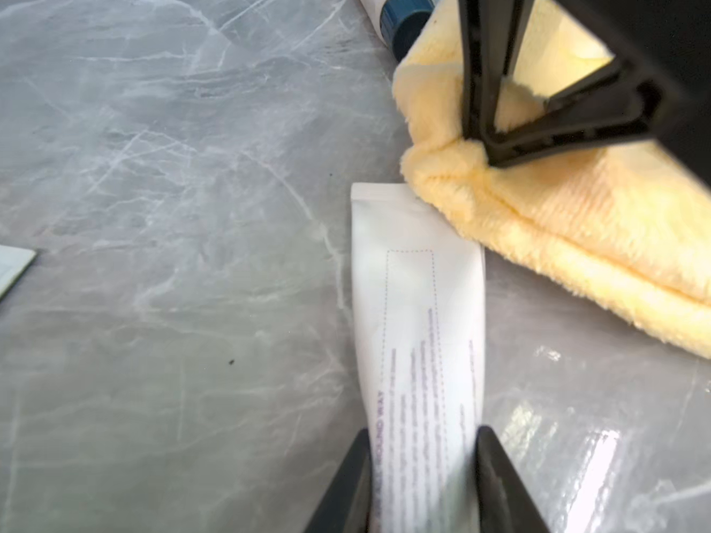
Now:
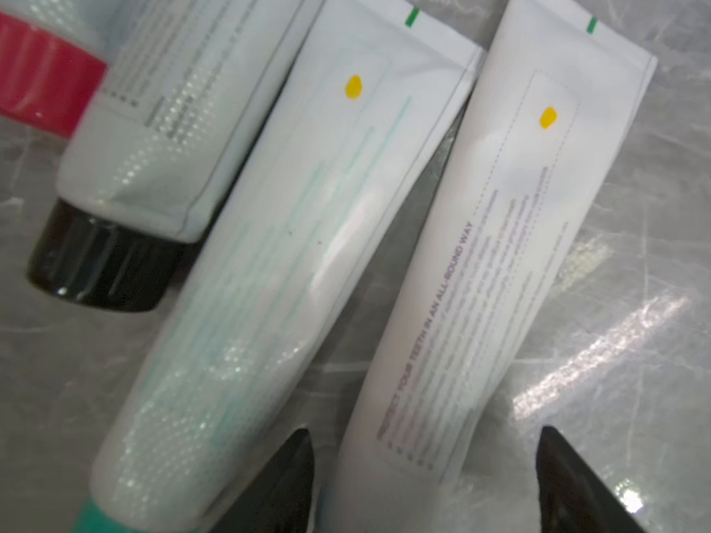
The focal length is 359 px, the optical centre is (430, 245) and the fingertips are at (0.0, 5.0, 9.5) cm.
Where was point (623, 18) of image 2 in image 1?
[10, 226]
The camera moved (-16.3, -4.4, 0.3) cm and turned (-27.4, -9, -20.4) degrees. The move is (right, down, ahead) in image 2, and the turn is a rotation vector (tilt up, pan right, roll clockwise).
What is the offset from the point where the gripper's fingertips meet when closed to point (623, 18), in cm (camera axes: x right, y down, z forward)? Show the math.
Match in image 1: (10, 226)
Lens distortion: small
Without the rotation = (10, 226) rotated by (27.4, 9, 20.4) degrees = (106, -103)
Parallax in x = 106 - 623 = -517 px
Pixels from centre = 106 - 430 = -324 px
Depth = (focal length × move right - pixels from centre × move ahead) / parallax = (359 × (-16.3) - (-324) × 0.3) / (-517) = (-5851.7 - (-97.2)) / (-517) = -5754.5 / (-517) = 11.1 cm
Right of the camera ≈ 6.0 cm
Down from the camera ≈ -6.6 cm
From the fingertips = (right, down, depth) - fingertips = (6.0, -6.6, 11.1) - (0.0, 5.0, 9.5) = (6.0, -11.6, 1.6) cm
Would the fingertips close on that exact spot? no
